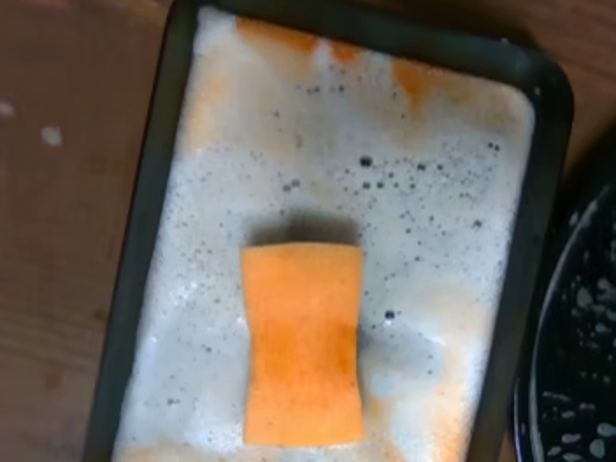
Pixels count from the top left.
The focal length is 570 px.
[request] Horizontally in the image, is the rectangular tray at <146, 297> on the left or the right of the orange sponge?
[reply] left
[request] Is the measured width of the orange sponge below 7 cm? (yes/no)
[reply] yes
